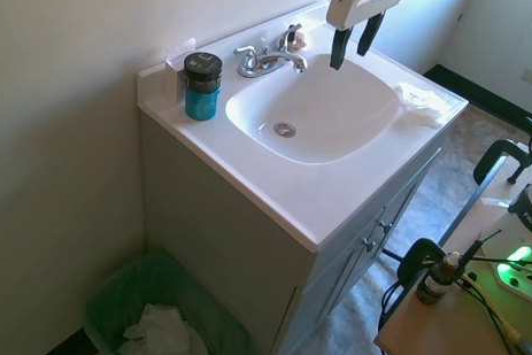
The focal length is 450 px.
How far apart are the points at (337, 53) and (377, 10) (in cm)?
9.9
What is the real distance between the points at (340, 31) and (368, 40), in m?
0.111
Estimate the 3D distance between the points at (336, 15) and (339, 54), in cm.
9.8
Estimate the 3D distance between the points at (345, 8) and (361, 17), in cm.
6.3
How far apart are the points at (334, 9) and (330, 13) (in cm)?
1.0
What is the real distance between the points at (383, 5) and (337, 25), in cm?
12.6
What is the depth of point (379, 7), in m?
0.781
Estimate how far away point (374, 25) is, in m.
0.832
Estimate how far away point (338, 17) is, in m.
0.713
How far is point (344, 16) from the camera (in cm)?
70.7
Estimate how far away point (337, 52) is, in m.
0.799
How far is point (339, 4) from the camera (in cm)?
70.4
